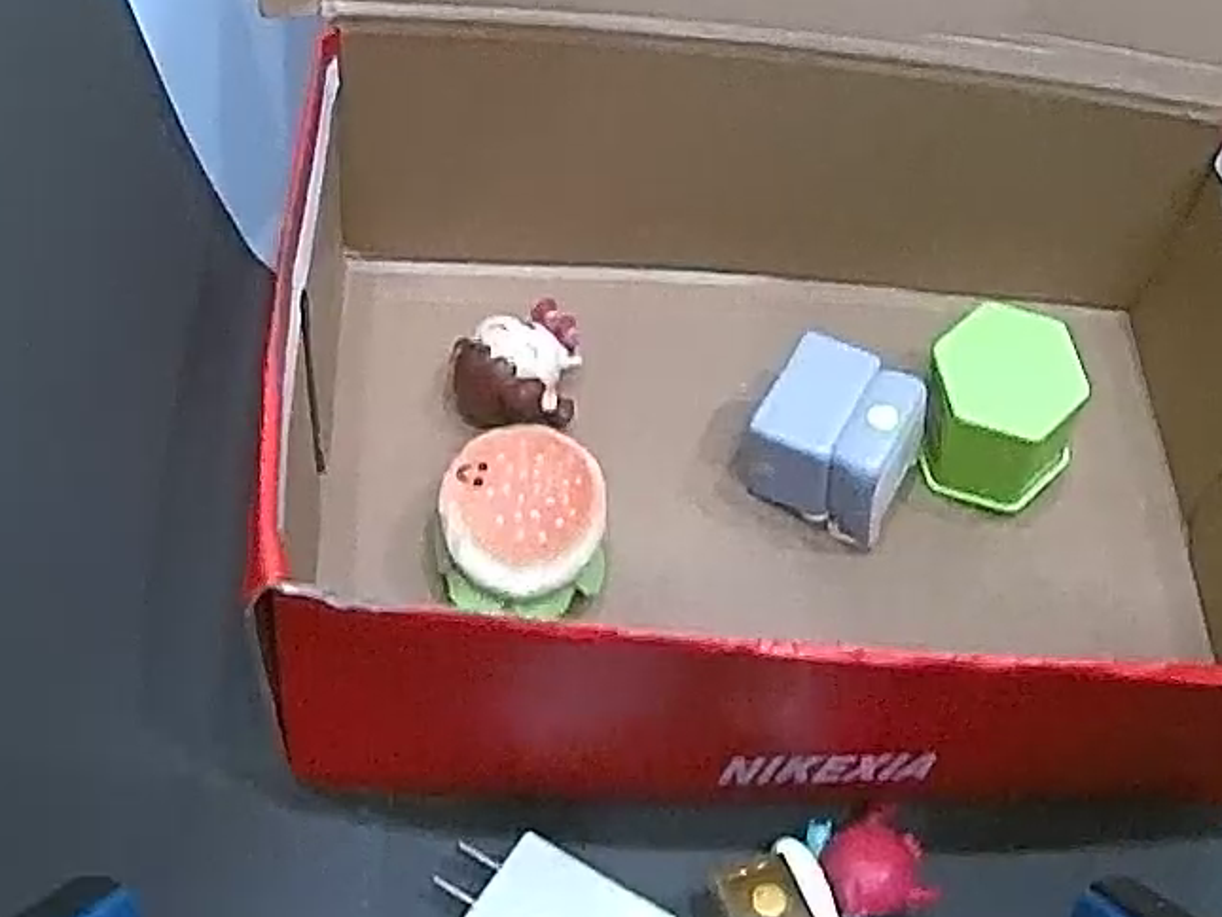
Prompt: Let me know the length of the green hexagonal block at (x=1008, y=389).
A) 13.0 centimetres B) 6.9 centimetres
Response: B

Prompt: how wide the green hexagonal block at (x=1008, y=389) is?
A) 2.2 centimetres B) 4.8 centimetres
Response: B

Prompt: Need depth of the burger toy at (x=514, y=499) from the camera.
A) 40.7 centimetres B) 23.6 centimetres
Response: A

